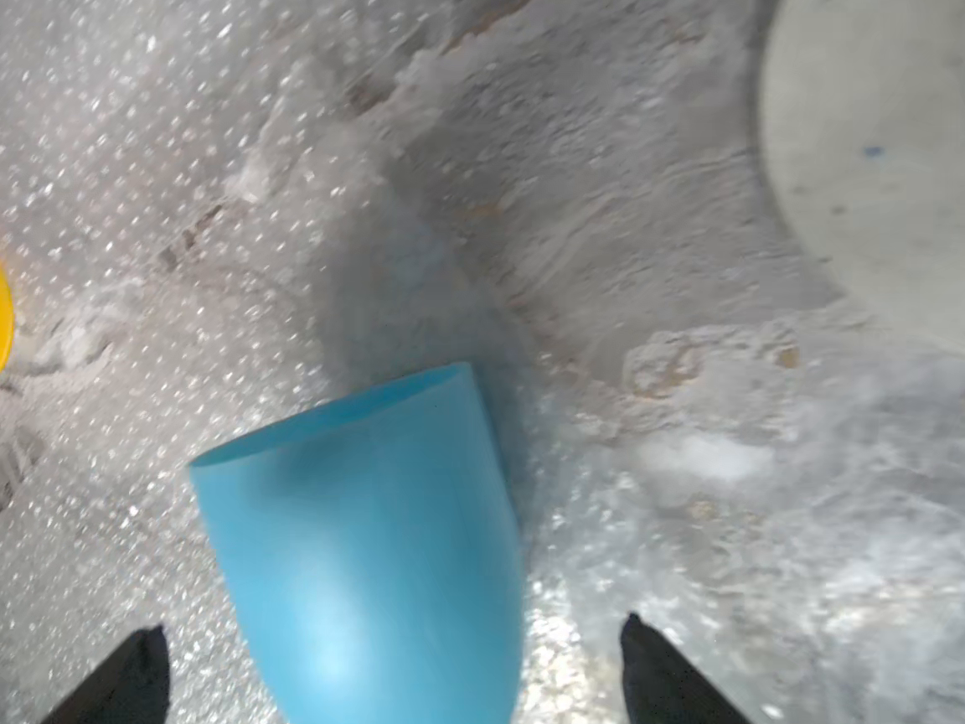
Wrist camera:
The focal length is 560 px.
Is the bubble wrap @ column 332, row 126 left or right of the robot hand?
From what I can see, left.
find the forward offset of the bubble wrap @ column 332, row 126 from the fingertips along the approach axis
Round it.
Approx. 0.15 meters.
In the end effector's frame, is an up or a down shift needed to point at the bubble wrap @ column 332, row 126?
It's up in the gripper's frame.
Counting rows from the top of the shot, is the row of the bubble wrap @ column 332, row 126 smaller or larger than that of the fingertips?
The row number is smaller for the bubble wrap @ column 332, row 126.
